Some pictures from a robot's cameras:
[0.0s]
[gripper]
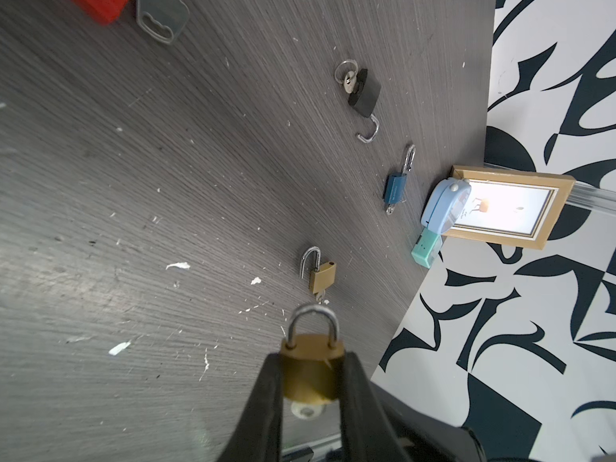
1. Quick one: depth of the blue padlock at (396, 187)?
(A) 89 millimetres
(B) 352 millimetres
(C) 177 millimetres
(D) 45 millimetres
B
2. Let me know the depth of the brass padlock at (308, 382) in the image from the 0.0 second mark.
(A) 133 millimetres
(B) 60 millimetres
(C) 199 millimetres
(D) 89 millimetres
D
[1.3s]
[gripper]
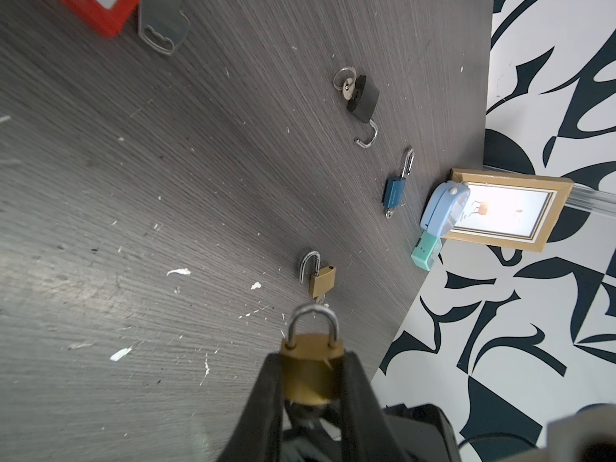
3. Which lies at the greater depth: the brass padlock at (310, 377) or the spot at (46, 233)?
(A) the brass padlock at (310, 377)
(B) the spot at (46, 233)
B
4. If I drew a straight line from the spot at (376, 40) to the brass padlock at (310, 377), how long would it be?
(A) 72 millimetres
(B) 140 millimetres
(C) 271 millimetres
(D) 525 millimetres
C
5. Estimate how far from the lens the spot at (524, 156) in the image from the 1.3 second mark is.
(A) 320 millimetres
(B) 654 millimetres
B
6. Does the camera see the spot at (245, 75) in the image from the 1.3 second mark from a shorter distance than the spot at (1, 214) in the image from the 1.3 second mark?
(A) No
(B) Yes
A
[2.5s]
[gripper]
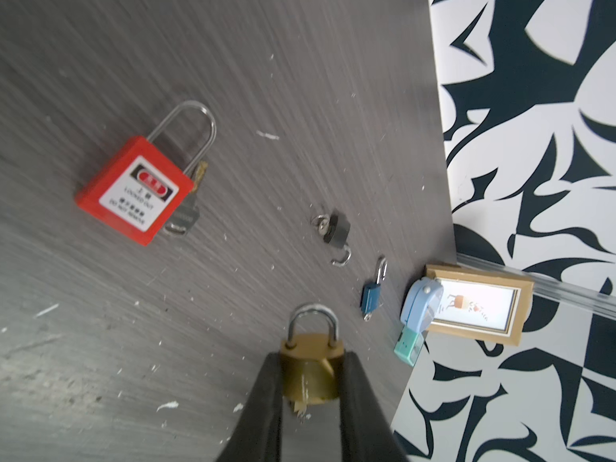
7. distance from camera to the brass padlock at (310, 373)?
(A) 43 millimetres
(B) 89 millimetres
B
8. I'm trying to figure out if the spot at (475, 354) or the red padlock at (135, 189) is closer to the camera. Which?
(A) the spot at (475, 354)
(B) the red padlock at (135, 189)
B
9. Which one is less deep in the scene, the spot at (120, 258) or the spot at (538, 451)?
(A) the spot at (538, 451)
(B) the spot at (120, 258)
B
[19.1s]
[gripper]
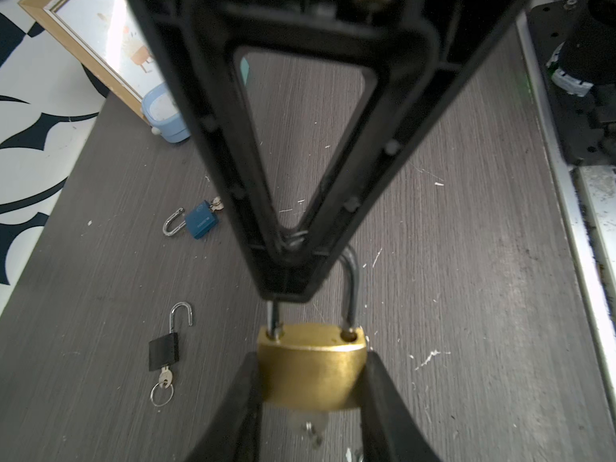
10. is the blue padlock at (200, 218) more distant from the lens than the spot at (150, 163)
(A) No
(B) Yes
A
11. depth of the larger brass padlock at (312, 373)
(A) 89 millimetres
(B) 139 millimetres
A
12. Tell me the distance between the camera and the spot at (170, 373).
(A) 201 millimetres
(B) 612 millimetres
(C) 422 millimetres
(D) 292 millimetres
D
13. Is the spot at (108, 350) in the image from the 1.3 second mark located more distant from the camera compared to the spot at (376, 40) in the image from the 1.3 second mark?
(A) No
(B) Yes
A
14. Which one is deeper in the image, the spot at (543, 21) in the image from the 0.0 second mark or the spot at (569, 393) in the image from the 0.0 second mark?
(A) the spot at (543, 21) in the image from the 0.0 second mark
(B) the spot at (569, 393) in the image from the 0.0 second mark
B
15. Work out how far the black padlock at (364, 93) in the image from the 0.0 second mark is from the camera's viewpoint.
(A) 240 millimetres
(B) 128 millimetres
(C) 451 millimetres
A
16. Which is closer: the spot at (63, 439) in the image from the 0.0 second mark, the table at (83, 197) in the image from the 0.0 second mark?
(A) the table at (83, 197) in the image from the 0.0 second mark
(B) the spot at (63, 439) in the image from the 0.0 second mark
A
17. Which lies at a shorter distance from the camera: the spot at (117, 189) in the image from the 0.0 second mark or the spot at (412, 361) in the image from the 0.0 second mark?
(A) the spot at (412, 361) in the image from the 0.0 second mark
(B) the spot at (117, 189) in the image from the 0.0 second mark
B
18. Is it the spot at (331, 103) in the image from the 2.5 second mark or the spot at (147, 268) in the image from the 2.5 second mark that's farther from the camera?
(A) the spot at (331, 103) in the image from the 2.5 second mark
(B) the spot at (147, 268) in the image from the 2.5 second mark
A
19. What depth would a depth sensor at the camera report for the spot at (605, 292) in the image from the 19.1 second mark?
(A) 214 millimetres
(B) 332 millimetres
A
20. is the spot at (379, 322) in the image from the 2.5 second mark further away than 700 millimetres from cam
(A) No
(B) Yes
A
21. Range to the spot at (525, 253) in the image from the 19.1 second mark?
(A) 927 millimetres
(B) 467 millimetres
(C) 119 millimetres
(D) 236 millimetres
D
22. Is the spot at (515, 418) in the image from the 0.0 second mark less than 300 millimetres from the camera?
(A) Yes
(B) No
B
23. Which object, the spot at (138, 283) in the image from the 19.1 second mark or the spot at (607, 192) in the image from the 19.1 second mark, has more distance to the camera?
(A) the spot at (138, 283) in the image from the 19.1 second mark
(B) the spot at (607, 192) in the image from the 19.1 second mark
A
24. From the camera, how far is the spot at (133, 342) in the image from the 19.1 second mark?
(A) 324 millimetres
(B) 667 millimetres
A
